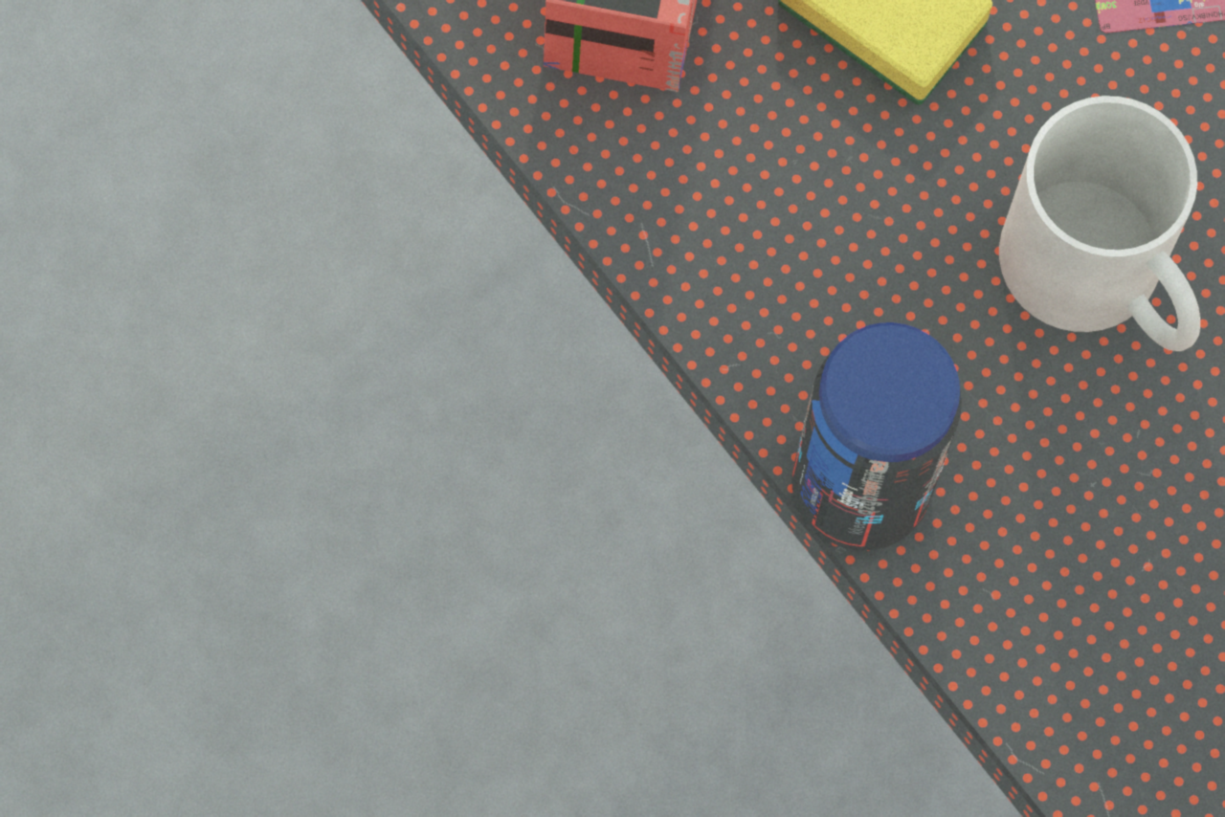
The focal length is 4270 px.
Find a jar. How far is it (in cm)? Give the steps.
Position in the image: (876, 435)
Endpoints: (806, 413), (944, 459)
Apparent span = sqrt((944 - 806)^2 + (459 - 413)^2) = 145 px
Real span: about 6.3 cm
Depth = focal length * real span / apparent span = 4270 * 6.3 / 145 = 185.5 cm
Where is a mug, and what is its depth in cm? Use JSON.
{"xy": [1104, 203], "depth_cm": 201.6}
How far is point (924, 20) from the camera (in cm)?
201.7
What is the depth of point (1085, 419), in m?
1.99
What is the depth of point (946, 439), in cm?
184.4
